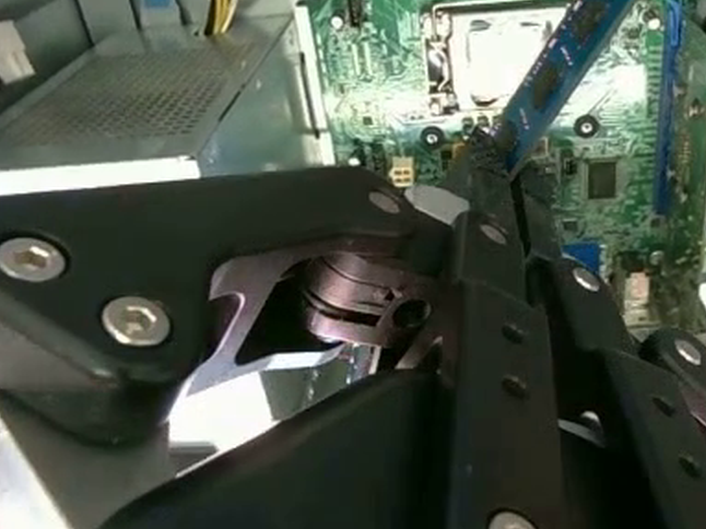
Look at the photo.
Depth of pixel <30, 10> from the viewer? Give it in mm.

308

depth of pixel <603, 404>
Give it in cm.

9.3

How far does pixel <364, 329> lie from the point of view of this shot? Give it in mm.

113

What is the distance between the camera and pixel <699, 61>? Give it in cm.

27.2

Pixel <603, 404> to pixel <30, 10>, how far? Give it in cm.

29.6

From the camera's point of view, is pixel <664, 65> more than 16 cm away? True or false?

True

